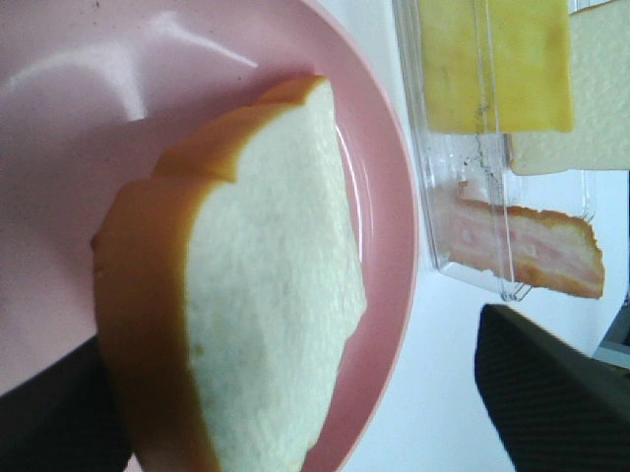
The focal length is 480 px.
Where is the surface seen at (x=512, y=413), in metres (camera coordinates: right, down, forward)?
(0.042, 0.042, 0.103)

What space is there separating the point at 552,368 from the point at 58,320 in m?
0.136

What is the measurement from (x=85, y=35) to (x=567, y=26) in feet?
0.587

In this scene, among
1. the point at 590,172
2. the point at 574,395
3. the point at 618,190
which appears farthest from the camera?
the point at 618,190

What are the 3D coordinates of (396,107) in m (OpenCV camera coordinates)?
(0.045, -0.058, 0.263)

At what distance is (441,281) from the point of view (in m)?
0.315

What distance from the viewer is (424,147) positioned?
0.906 feet

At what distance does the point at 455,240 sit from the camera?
286 millimetres

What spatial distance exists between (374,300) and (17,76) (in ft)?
0.559

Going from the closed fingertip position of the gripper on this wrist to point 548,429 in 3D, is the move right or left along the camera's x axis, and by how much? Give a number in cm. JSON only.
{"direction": "right", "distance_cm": 4.3}

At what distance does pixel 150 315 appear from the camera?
0.083 metres

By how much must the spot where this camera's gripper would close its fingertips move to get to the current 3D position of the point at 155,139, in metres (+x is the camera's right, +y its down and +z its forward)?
(-0.053, -0.057, 0.042)

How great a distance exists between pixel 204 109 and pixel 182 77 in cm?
1.3

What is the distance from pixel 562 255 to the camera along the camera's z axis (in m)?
0.230

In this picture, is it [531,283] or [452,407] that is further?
[452,407]

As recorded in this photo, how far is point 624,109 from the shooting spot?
0.291 m

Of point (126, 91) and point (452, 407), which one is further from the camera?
point (452, 407)

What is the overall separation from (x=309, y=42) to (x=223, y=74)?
3.4 centimetres

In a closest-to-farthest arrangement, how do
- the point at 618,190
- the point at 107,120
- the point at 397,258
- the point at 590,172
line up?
the point at 107,120 → the point at 397,258 → the point at 590,172 → the point at 618,190

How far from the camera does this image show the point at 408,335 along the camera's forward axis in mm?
294

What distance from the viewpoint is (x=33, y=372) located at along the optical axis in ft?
0.481

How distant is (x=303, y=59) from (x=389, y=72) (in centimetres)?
8.4

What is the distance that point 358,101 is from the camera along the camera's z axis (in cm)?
20.1

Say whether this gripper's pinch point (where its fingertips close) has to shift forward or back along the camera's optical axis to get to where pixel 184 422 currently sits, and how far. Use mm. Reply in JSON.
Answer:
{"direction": "back", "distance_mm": 36}

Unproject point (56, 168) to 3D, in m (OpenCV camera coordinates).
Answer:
(-0.075, -0.013, 0.143)

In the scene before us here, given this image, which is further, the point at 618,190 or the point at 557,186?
the point at 618,190

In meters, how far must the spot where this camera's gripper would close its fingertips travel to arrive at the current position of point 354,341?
0.119
